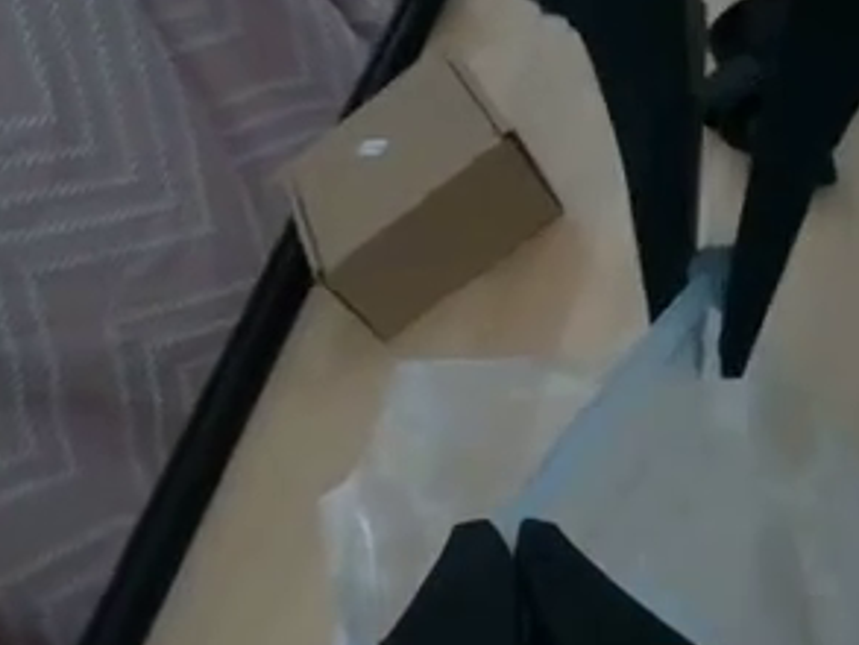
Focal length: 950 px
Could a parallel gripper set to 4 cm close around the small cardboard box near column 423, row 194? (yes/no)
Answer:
No
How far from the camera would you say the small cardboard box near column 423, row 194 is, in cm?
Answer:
40.2 cm
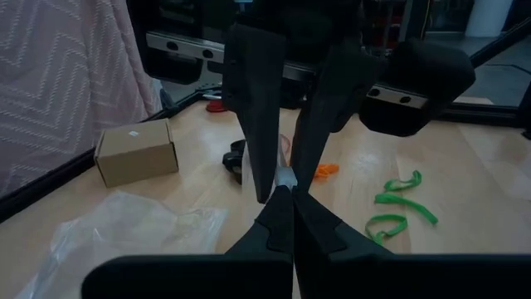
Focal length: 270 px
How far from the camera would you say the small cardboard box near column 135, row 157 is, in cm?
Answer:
38.0 cm
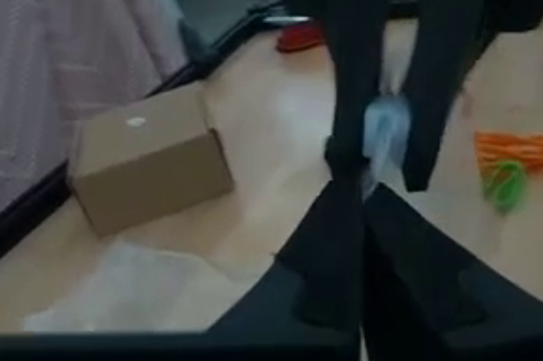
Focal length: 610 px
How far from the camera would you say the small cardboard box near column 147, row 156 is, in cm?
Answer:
41.6 cm
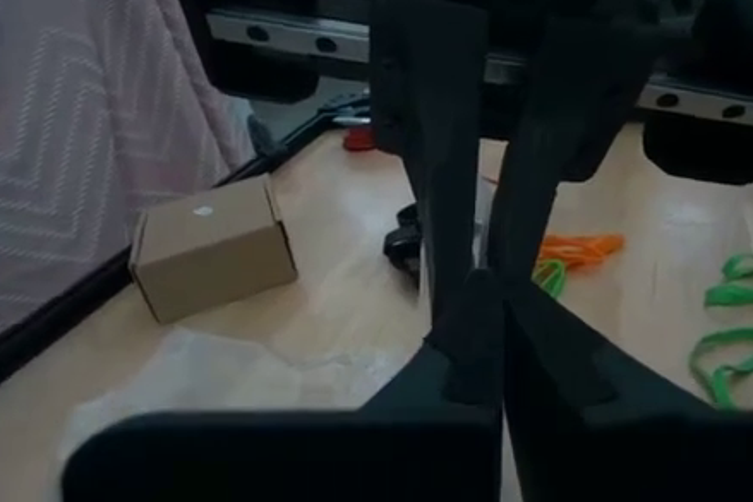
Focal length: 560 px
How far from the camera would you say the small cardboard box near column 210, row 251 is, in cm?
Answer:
39.0 cm
